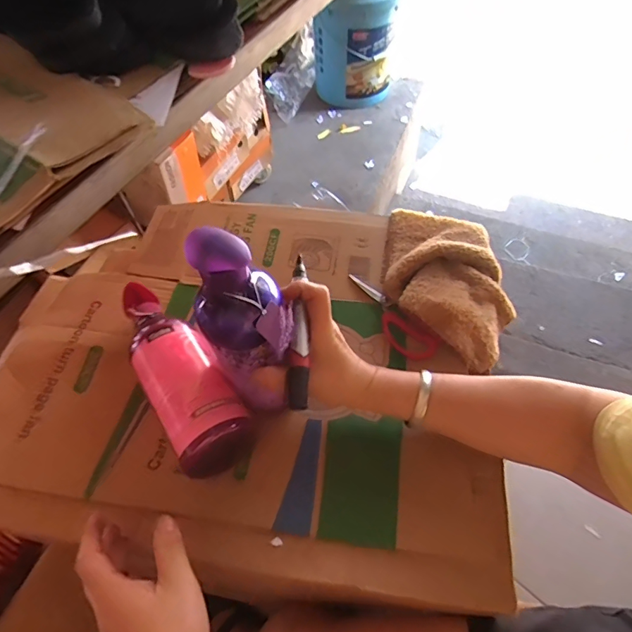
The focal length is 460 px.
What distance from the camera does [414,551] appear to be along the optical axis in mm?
405

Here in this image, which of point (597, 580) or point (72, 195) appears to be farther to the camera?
point (597, 580)

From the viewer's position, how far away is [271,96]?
1481mm

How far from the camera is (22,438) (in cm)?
47.2

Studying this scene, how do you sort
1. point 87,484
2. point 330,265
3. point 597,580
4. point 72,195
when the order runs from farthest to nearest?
point 597,580 → point 330,265 → point 87,484 → point 72,195

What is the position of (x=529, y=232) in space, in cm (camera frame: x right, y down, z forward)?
(70.2, -27.3, 149.4)

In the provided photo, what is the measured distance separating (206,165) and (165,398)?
0.684 m

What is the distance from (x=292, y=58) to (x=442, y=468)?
60.95 inches

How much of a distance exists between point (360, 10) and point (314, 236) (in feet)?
3.228

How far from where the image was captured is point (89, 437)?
482 millimetres

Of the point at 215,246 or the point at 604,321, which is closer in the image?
the point at 215,246

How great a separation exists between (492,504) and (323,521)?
191mm

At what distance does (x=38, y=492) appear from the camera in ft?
1.455

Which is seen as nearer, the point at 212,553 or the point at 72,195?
the point at 72,195

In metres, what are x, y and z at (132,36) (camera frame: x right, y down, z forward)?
(-0.140, -0.212, 0.349)

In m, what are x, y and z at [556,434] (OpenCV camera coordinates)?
(0.202, 0.099, 0.381)

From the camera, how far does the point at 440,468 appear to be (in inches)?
17.34

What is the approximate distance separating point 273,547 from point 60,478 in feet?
0.732

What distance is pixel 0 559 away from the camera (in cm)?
59.9

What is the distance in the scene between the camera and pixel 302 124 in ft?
4.935

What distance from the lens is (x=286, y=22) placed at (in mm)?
430

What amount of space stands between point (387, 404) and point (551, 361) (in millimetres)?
824

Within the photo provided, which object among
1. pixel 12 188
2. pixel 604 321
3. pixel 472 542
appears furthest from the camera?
pixel 604 321
